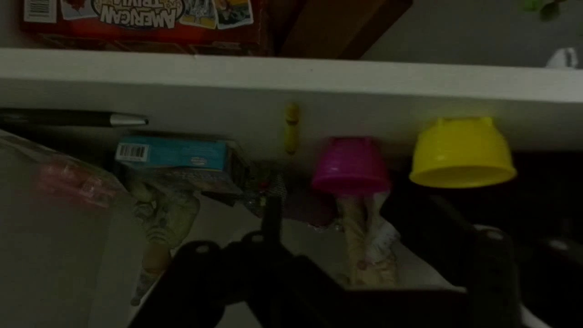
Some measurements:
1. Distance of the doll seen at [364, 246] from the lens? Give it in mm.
The depth is 329 millimetres.
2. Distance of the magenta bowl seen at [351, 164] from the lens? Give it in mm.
The depth is 231 millimetres.
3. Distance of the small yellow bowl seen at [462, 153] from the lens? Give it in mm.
The depth is 188 millimetres.
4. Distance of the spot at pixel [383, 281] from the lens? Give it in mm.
The depth is 317 millimetres.
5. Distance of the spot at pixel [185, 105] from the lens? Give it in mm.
The depth is 222 millimetres.
